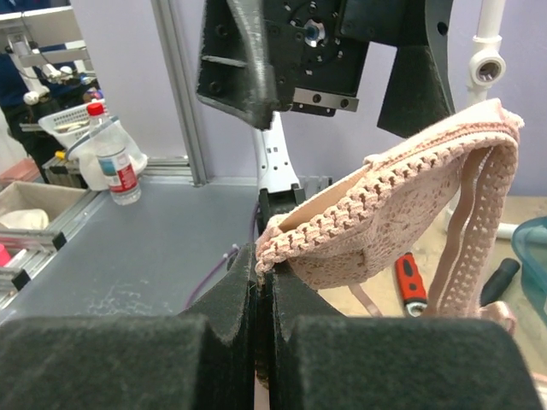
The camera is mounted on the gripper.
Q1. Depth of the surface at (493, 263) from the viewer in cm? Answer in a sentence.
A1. Along the camera's viewing axis, the surface at (493, 263) is 59.0cm out.

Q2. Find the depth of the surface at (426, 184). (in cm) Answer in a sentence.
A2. Judging by eye, the surface at (426, 184) is 12.0cm from the camera.

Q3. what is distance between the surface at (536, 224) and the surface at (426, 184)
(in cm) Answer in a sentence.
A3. Measured in 3D, the distance from the surface at (536, 224) to the surface at (426, 184) is 53.8cm.

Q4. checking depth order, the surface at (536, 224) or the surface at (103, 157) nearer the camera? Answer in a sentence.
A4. Measured from the camera, the closer of the surface at (536, 224) and the surface at (103, 157) is the surface at (536, 224).

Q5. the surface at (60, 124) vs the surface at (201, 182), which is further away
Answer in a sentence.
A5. Checking the surface at (60, 124) against the surface at (201, 182), the farther from the camera turns out to be the surface at (60, 124).

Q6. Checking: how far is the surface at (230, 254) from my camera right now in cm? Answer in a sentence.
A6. In this image, the depth of the surface at (230, 254) is roughly 66.1cm.

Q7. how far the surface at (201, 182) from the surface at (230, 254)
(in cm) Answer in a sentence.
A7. As the crow flies, the surface at (201, 182) to the surface at (230, 254) is 28.5cm.

